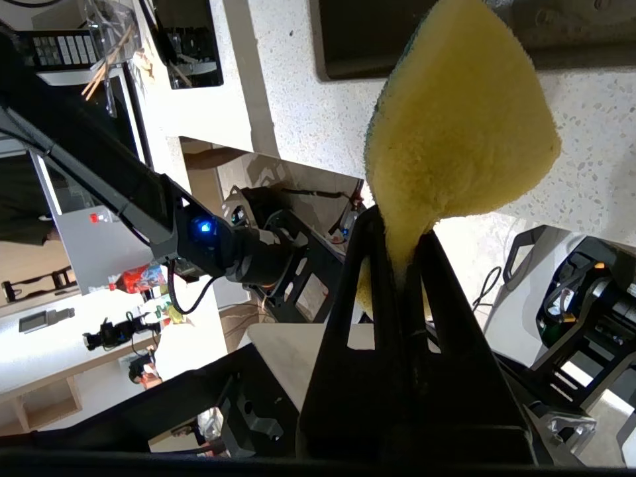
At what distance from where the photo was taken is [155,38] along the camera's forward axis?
0.917 metres

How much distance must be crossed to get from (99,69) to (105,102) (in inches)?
4.51

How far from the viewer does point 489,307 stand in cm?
118.3

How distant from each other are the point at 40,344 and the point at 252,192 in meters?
1.893

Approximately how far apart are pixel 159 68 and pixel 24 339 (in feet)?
9.389

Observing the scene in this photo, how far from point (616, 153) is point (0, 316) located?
372.6cm

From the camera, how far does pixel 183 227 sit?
21.39 inches

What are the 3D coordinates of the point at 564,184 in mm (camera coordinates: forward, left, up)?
(264, -160, 35)

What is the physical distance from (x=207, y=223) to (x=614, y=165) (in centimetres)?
46.0

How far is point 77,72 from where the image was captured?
1188mm

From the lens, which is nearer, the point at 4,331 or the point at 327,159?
the point at 327,159

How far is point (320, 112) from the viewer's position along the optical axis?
19.64 inches

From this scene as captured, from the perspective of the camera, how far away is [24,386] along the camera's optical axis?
3038mm

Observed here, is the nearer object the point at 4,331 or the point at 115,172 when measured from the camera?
the point at 115,172

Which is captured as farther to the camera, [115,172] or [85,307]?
[85,307]

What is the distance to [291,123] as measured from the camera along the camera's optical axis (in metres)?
0.565

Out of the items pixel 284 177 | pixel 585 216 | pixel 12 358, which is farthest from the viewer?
pixel 12 358

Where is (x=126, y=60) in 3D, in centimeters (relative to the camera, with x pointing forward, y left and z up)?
(115.4, 49.7, 46.5)

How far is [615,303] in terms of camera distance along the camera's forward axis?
0.869 metres

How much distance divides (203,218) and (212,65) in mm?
320

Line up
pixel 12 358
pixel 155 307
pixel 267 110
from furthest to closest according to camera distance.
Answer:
pixel 12 358 > pixel 155 307 > pixel 267 110

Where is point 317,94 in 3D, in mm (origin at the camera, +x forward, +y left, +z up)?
(494, 0, 166)

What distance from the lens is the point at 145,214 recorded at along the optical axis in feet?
1.686
